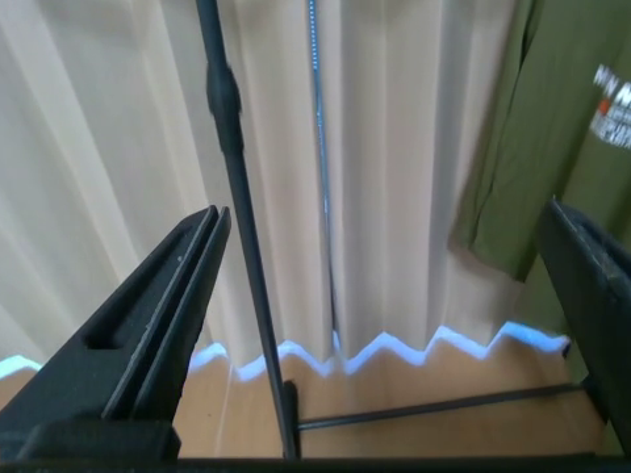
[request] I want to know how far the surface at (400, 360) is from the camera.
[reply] It's roughly 1.033m from the lens.
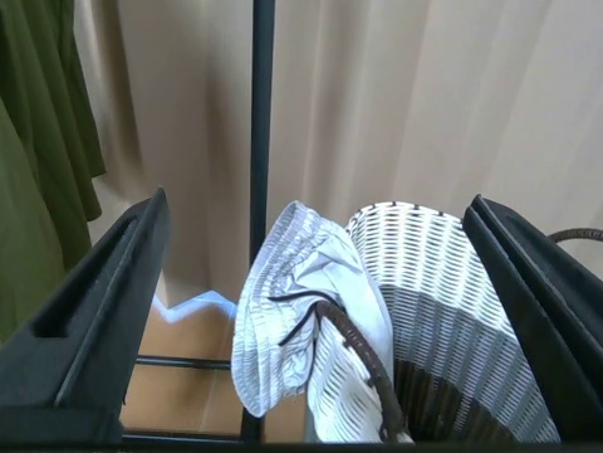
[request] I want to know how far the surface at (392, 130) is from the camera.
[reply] It's roughly 0.691m from the lens.
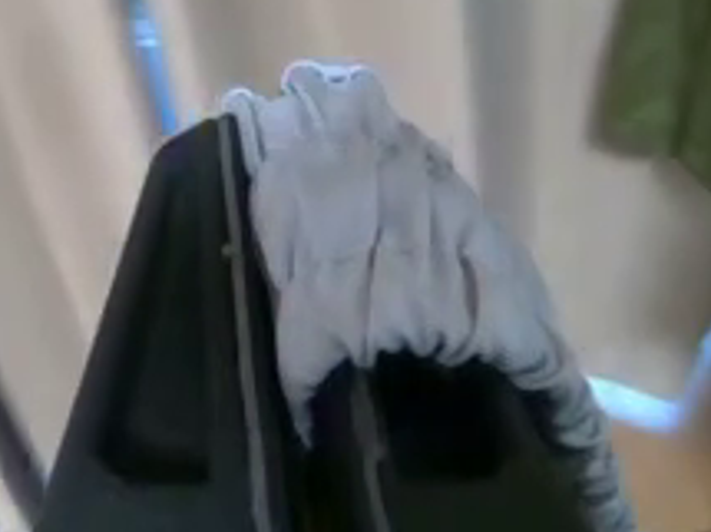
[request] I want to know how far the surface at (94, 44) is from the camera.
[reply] It's roughly 0.567m from the lens.
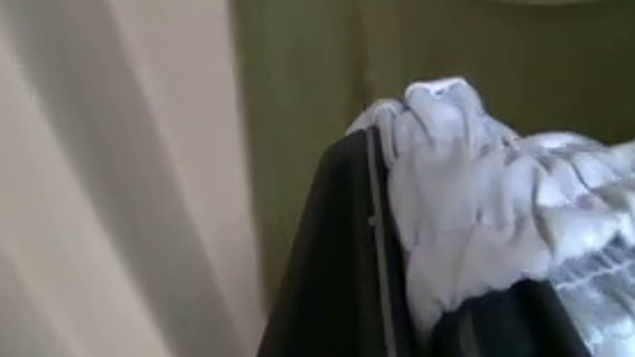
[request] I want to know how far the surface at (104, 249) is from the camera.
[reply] It's roughly 0.566m from the lens.
